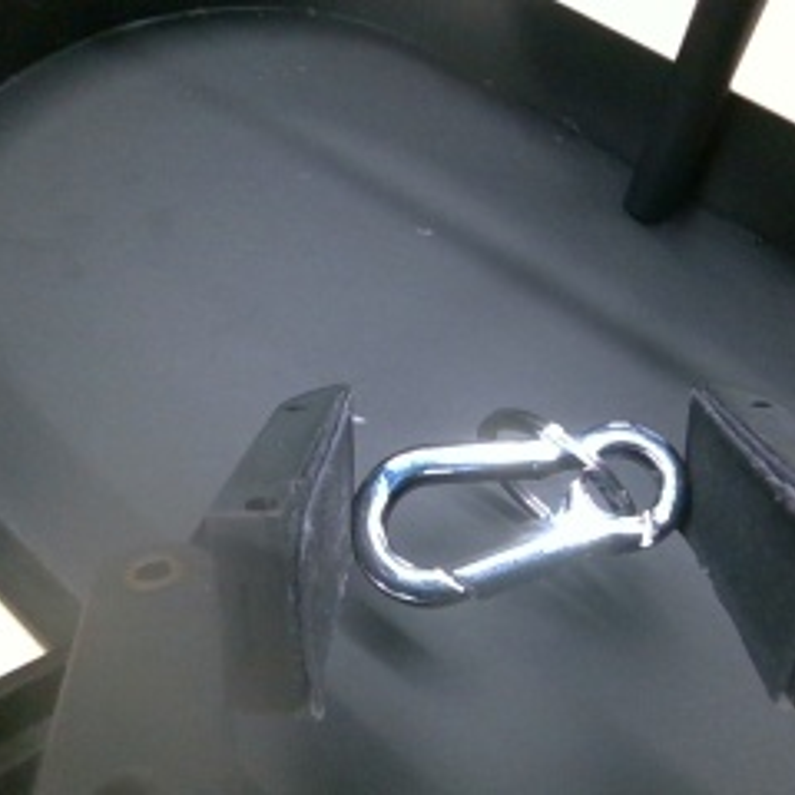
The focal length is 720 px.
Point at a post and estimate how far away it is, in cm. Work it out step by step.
Pixel: (693, 107)
Opposite edges: (668, 99), (721, 118)
Span in the image = √((721 - 668)² + (118 - 99)²) = 56 px
Real span ≈ 1.2 cm
Distance from the camera = focal length · real span / span in the image = 720 · 1.2 / 56 = 15.4 cm
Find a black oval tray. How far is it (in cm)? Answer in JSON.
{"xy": [87, 250], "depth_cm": 15.8}
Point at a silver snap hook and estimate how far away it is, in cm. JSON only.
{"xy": [508, 511], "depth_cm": 11.9}
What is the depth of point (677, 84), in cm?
14.2
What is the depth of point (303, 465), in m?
0.08
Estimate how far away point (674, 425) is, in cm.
14.4
